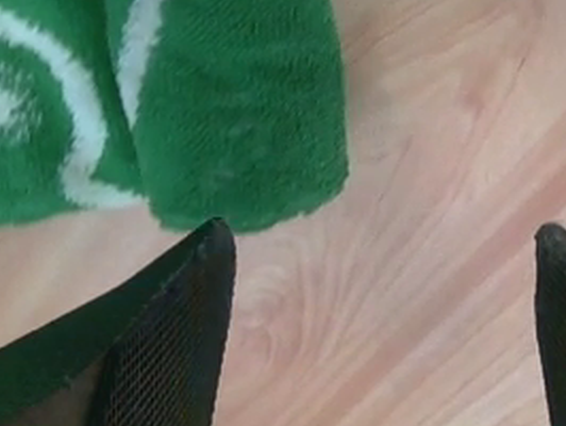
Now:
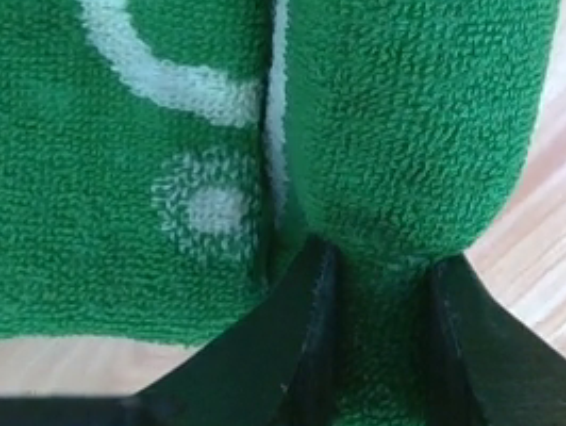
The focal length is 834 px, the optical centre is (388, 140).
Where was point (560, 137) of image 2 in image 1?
[526, 208]
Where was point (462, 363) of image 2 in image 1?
on the gripper
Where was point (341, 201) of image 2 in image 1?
moved
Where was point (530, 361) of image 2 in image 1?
on the gripper
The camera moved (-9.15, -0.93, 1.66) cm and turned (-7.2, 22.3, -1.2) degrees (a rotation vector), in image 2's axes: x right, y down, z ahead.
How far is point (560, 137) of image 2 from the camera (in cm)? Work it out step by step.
Same point in image 1: (526, 208)
Lens distortion: small
Corrected for the turn = (526, 208) rotated by (7.2, -22.3, 1.2) degrees = (196, 101)
Parallax in x = 196 − 560 = -364 px
Pixels from centre = 196 − 388 = -192 px
Depth = (focal length × move right − pixels from centre × move ahead) / parallax = (834 × (-9.15) − (-192) × 1.66) / (-364) = (-7631.1 − (-318.72)) / (-364) = -7312.38 / (-364) = 20.1 cm
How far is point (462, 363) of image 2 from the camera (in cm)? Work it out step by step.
Same point in image 1: it moves with the camera, so can't triangulate
Depth by eye ≈ 8.9 cm
